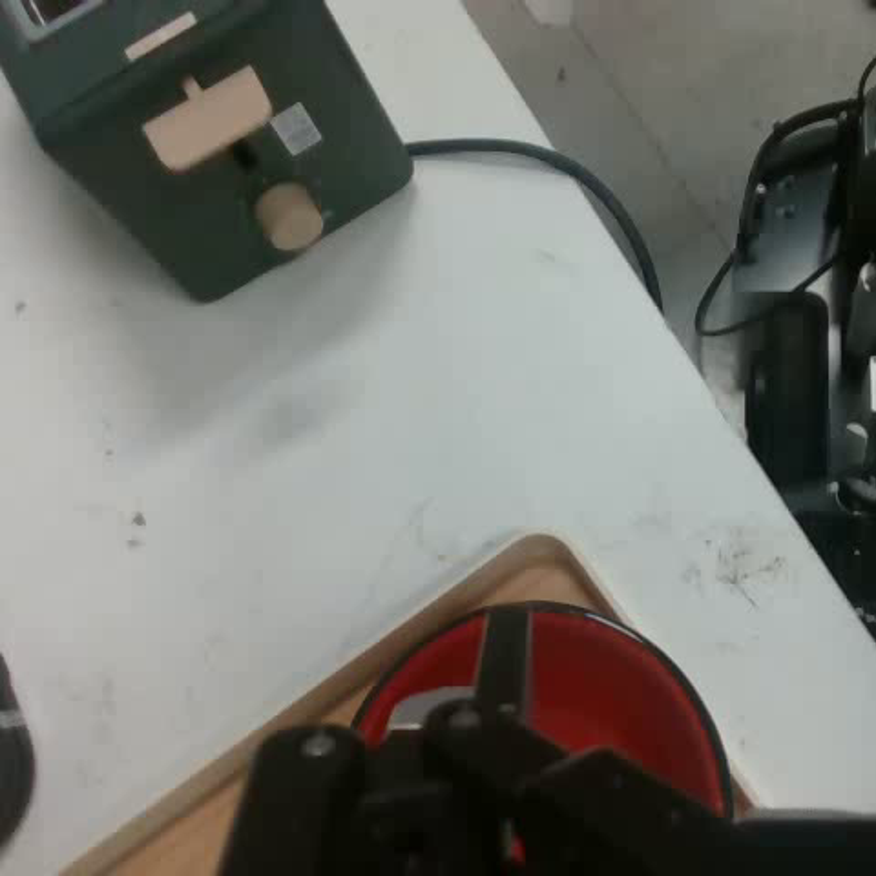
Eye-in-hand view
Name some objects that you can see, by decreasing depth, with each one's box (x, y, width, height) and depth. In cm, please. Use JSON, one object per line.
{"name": "black round object", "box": [0, 657, 35, 192], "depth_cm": 50.7}
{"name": "wooden tray", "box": [66, 535, 556, 341], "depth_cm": 49.7}
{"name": "green toaster", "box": [0, 0, 412, 301], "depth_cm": 44.1}

